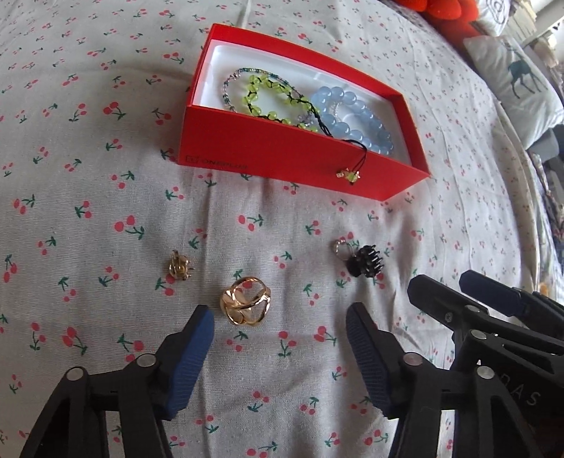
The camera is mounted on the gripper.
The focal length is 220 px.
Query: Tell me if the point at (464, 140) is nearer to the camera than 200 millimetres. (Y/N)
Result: N
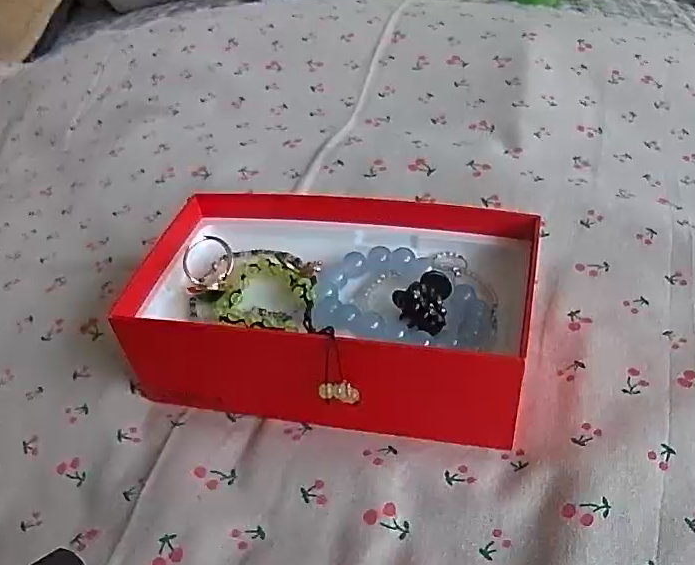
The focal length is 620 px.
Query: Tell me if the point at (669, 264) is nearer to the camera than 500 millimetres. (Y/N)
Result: Y
